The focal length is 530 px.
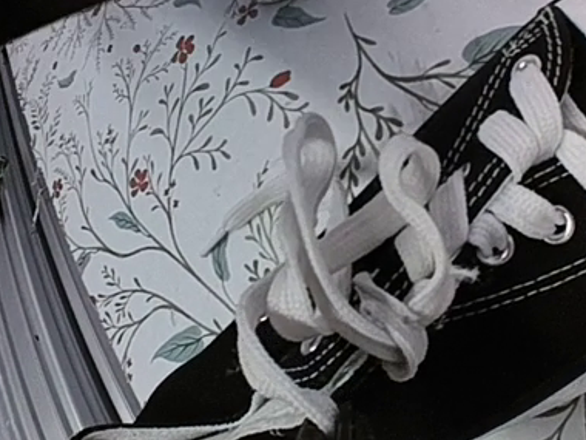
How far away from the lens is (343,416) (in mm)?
92

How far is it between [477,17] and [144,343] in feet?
0.65

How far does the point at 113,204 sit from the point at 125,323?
68mm

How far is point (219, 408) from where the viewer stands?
0.15 meters

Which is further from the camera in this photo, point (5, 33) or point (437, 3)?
point (437, 3)

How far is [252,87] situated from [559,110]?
0.16 m

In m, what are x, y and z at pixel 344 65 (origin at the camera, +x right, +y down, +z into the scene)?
(0.021, -0.062, 0.206)

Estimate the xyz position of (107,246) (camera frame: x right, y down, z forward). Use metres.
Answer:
(-0.100, 0.015, 0.271)

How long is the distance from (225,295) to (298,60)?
105mm

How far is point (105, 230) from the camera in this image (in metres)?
0.28

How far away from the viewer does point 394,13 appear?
19.8 cm

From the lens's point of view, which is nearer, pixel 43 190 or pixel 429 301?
pixel 429 301

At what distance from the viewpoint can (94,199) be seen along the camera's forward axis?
29.0 cm

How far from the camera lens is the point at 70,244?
295 mm

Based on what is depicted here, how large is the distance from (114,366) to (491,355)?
0.19 meters

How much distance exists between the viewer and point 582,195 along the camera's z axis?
0.11 meters

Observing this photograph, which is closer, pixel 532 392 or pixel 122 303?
pixel 532 392

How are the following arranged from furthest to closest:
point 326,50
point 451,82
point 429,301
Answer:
point 326,50 > point 451,82 > point 429,301

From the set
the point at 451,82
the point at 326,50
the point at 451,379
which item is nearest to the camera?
the point at 451,379

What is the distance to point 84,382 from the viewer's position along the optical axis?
10.20 inches

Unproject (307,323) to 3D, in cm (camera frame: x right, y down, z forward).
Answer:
(0.3, 2.0, 10.3)

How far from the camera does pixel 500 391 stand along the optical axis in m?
0.12

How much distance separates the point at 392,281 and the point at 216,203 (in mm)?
130
